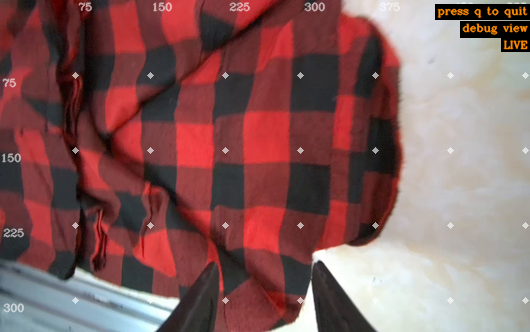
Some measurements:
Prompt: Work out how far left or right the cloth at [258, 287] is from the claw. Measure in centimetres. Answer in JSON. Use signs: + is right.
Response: {"right_cm": -0.3}

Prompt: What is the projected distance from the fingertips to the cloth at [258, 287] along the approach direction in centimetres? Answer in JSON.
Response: {"answer_cm": 4.1}

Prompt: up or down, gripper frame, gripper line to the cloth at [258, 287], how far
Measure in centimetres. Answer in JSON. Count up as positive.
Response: {"up_cm": -7.7}

